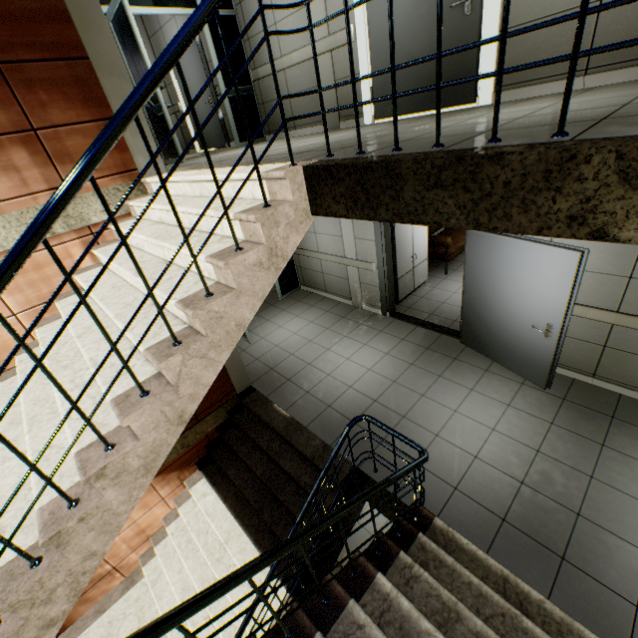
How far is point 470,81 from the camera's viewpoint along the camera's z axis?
1353 millimetres

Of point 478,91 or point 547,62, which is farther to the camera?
point 478,91

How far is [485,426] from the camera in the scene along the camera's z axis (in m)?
4.15

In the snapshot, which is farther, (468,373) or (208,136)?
(208,136)

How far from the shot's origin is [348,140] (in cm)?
300

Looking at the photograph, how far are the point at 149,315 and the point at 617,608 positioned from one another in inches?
170

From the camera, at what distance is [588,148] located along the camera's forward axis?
1006 mm

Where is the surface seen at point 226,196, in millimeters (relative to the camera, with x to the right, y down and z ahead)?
(-727, -963, 2516)

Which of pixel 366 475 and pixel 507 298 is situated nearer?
pixel 366 475

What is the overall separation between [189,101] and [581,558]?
4.58 m

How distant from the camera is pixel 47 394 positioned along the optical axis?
8.36ft

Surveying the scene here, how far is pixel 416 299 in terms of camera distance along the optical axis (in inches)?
277

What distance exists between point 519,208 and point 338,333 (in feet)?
17.5

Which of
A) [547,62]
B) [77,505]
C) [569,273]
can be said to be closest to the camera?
[547,62]

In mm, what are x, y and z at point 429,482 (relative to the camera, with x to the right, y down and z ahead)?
(1270, 1891, 3678)

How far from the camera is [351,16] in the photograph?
433 cm

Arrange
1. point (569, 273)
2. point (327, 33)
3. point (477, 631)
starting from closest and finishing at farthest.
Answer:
point (477, 631) → point (569, 273) → point (327, 33)

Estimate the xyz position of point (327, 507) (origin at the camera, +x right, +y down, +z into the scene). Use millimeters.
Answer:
(101, 2260, 3816)

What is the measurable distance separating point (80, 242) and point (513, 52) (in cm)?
504

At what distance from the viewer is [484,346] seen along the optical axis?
5.08m

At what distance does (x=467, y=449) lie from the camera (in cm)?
394

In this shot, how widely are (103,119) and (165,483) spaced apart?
5.00 m

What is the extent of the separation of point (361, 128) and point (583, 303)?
368 cm
